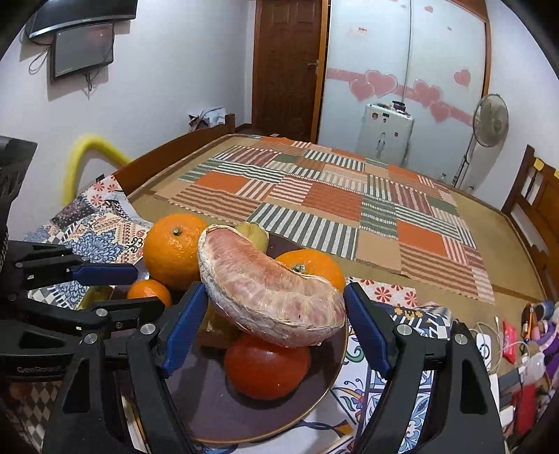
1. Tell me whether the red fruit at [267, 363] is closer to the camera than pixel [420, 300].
yes
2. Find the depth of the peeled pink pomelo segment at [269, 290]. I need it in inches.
Somewhere near 4 in.
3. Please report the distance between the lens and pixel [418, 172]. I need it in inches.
Maybe 64 in.
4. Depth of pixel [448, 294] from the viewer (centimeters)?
I'd estimate 40 cm.
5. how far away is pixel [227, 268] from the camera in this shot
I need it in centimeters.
Approximately 11 cm.
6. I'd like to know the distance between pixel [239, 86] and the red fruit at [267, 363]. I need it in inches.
It's about 111 in.
